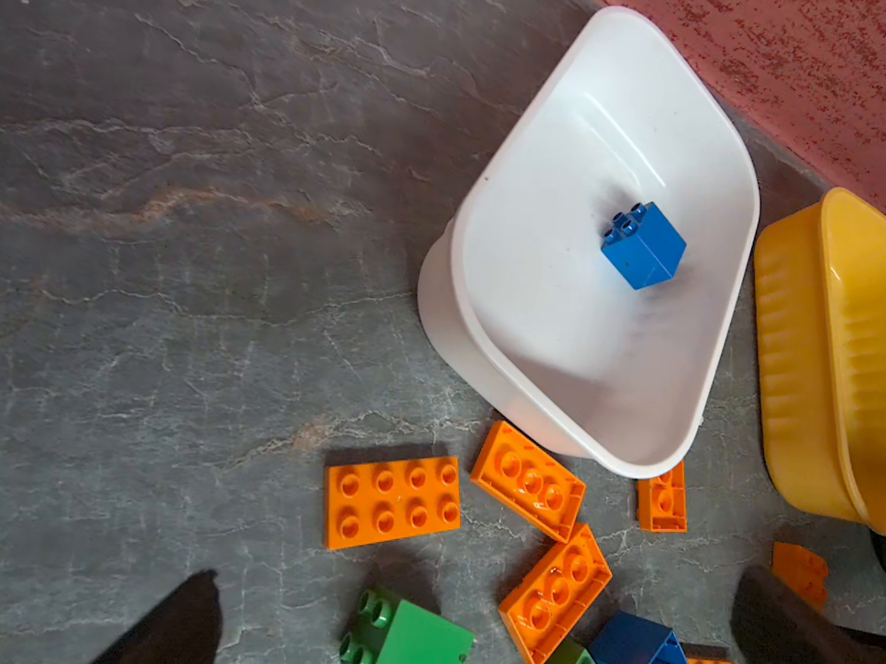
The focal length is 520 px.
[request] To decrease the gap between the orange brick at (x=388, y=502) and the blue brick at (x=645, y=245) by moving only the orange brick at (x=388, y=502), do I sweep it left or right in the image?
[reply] right
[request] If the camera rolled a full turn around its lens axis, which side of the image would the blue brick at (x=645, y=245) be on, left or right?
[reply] right
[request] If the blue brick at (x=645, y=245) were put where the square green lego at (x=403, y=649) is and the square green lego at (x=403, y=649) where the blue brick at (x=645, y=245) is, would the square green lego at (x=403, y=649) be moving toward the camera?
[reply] no
